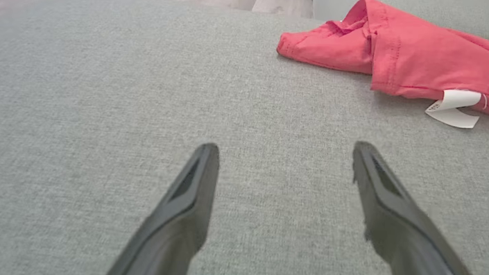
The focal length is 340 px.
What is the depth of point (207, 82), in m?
0.251
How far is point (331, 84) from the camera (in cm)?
26.8
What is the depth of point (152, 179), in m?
0.177
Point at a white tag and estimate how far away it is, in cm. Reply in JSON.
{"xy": [442, 110], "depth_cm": 25.0}
